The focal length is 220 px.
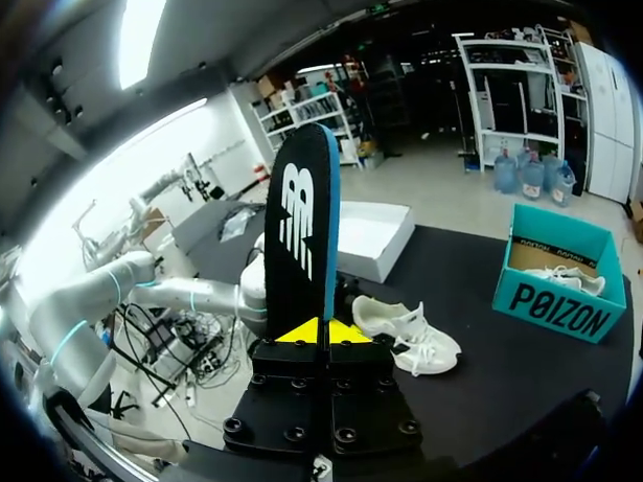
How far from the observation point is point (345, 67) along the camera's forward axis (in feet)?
8.704

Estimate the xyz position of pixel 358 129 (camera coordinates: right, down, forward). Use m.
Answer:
(0.595, -1.842, 3.290)

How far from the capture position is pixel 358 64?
2738 mm

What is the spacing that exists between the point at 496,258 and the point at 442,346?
0.369 metres

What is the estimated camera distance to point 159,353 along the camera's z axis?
131.9 cm

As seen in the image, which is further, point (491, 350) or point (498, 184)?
point (498, 184)

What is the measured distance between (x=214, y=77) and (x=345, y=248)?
17.358ft

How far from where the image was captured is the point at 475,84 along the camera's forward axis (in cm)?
171.4

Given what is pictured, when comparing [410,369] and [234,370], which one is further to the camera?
[234,370]

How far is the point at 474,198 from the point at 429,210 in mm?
572

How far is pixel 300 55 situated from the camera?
136.36 inches

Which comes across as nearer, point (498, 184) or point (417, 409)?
point (417, 409)

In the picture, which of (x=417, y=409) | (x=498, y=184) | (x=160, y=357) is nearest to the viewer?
(x=417, y=409)

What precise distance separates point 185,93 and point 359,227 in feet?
16.338

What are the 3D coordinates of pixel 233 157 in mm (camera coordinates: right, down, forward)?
(-1996, -1892, 4501)

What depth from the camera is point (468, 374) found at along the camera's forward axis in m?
0.342

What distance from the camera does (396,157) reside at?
3550mm

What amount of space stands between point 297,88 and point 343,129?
1.481m

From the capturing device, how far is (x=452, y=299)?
51.6 cm

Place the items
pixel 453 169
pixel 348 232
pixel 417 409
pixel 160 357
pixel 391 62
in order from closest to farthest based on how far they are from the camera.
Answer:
pixel 417 409 < pixel 348 232 < pixel 160 357 < pixel 453 169 < pixel 391 62

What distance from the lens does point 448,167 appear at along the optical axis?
264.9 cm

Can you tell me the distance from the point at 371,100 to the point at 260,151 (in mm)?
2801

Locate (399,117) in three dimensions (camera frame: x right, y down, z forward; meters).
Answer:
(1.962, -3.112, 4.717)
